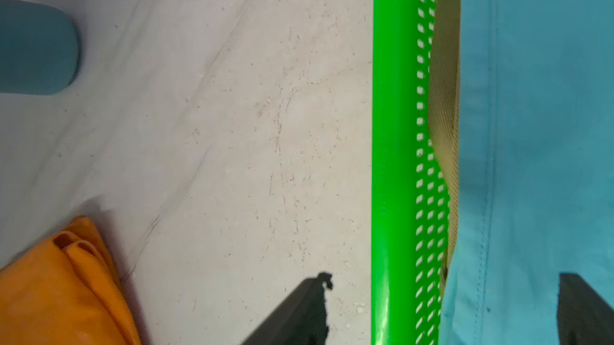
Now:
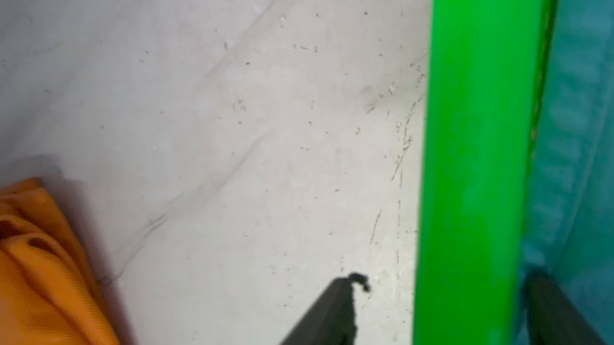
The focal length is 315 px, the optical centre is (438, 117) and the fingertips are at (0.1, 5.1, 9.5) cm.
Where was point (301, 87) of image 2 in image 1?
[225, 112]
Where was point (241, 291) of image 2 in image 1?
[205, 253]
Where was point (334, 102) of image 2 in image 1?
[243, 116]
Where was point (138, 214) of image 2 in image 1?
[144, 221]
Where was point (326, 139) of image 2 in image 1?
[241, 138]
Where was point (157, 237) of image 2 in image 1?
[155, 233]
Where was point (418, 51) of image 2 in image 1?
[278, 77]
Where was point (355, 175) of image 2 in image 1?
[257, 154]
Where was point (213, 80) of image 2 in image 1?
[181, 121]
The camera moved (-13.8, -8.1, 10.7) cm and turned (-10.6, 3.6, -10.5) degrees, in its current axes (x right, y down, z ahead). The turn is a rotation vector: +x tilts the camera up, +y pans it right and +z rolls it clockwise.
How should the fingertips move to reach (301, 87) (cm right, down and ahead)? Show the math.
Same point in image 1: (225, 112)
Lens distortion: small
Without the rotation = (225, 112) rotated by (10.6, -3.6, 10.5) degrees = (198, 7)
Parallax in x = 198 − 301 = -103 px
Pixels from centre = 198 − 438 = -240 px
Depth = (focal length × move right − pixels from centre × move ahead) ÷ parallax = (315 × (-13.8) − (-240) × 10.7) ÷ (-103) = (-4347 − (-2568)) ÷ (-103) = -1779 ÷ (-103) = 17.3 cm
Right of the camera ≈ -7.6 cm
Down from the camera ≈ -1.5 cm
From the fingertips = (right, down, depth) − fingertips = (-7.6, -1.5, 17.3) − (0.1, 5.1, 9.5) = (-7.7, -6.6, 7.8) cm
Is that point where the fingertips would close? no
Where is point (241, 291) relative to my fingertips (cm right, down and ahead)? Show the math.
Same point in image 1: (205, 253)
Lens distortion: small
Without the rotation = (205, 253) rotated by (10.6, -3.6, 10.5) degrees = (169, 148)
Parallax in y = 148 − 291 = -143 px
Pixels from centre = 148 − 117 = 31 px
Depth = (focal length × move down − pixels from centre × move ahead) ÷ parallax = (315 × (-8.1) − 31 × 10.7) ÷ (-143) = (-2551.5 − 331.7) ÷ (-143) = -2883.2 ÷ (-143) = 20.2 cm
Right of the camera ≈ -12.7 cm
Down from the camera ≈ 10.5 cm
From the fingertips = (right, down, depth) − fingertips = (-12.7, 10.5, 20.2) − (0.1, 5.1, 9.5) = (-12.8, 5.4, 10.7) cm
Is that point where the fingertips would close? no
